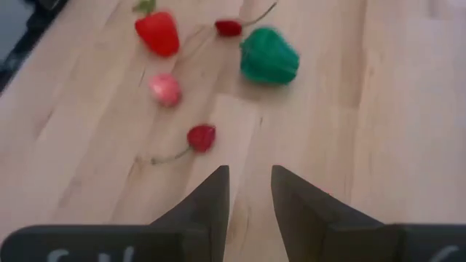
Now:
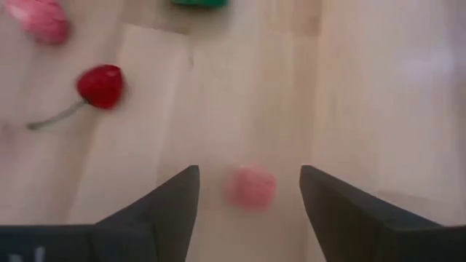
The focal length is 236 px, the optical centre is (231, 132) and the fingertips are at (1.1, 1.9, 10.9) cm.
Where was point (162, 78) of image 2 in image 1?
[240, 133]
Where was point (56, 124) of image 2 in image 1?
[169, 161]
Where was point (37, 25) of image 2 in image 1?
[165, 96]
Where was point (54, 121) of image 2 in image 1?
[171, 160]
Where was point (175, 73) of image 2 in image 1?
[250, 130]
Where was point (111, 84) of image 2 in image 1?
[208, 137]
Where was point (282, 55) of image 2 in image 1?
[329, 122]
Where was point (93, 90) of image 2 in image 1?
[198, 141]
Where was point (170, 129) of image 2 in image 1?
[244, 169]
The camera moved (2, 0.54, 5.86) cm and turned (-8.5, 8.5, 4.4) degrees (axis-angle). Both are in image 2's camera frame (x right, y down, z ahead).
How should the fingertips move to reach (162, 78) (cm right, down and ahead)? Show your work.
In image 1: (240, 133)
Lens distortion: small
With the camera's turn undone = (240, 133) rotated by (8.5, -8.5, -4.4) degrees = (203, 98)
Disparity in x = 203 − 162 = 41 px
Pixels from centre = 203 − 231 = -28 px
Depth = (focal length × move right − pixels from centre × move ahead) ÷ disparity = (236 × 2 − (-28) × 5.86) ÷ 41 = (472 − (-164.08)) ÷ 41 = 636.08 ÷ 41 = 15.5 cm
Right of the camera = (x − centre x) × depth ÷ focal length = (162 − 231) × 15.5 ÷ 236 = -4.5 cm
Down from the camera = (y − centre y) × depth ÷ focal length = (78 − 132) × 15.5 ÷ 236 = -3.5 cm
From the fingertips = (right, down, depth) − fingertips = (-4.5, -3.5, 15.5) − (1.1, 1.9, 10.9) = (-5.6, -5.4, 4.6) cm
Would the fingertips close on that exact spot? no
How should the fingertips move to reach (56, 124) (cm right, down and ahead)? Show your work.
In image 1: (169, 161)
Lens distortion: small
With the camera's turn undone = (169, 161) rotated by (8.5, -8.5, -4.4) degrees = (132, 133)
Disparity in x = 132 − 56 = 76 px
Pixels from centre = 132 − 231 = -99 px
Depth = (focal length × move right − pixels from centre × move ahead) ÷ disparity = (236 × 2 − (-99) × 5.86) ÷ 76 = (472 − (-580.14)) ÷ 76 = 1052.14 ÷ 76 = 13.8 cm
Right of the camera = (x − centre x) × depth ÷ focal length = (56 − 231) × 13.8 ÷ 236 = -10.2 cm
Down from the camera = (y − centre y) × depth ÷ focal length = (124 − 132) × 13.8 ÷ 236 = -0.5 cm
From the fingertips = (right, down, depth) − fingertips = (-10.2, -0.5, 13.8) − (1.1, 1.9, 10.9) = (-11.3, -2.4, 2.9) cm
Would the fingertips close on that exact spot? no
